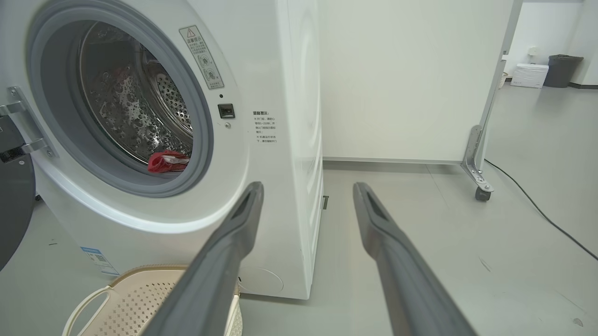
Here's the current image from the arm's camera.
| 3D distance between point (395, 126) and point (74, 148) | 0.921m |
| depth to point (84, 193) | 0.451m |
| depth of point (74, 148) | 0.409m |
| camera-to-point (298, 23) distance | 0.328m |
